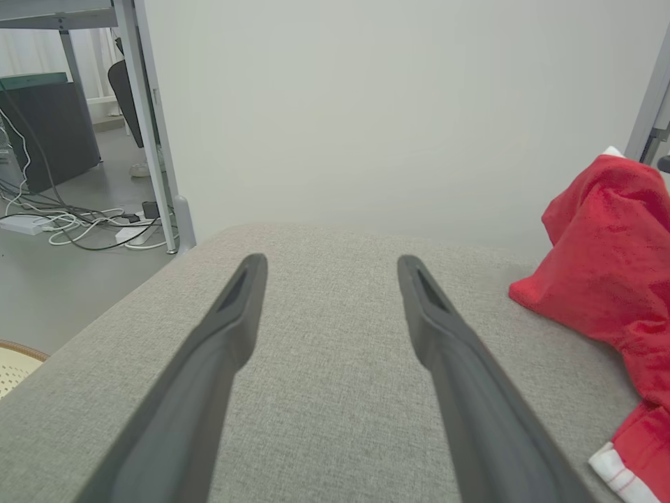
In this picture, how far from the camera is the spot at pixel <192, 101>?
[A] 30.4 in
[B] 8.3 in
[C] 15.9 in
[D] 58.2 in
[A] 30.4 in
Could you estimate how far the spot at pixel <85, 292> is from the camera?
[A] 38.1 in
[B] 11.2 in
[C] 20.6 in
[A] 38.1 in
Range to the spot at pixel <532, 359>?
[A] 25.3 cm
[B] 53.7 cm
[A] 25.3 cm
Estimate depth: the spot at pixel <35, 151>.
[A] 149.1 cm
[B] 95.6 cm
[A] 149.1 cm
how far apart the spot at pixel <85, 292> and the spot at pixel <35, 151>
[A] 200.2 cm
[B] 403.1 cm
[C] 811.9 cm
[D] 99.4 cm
[D] 99.4 cm
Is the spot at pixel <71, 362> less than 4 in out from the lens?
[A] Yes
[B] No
[B] No
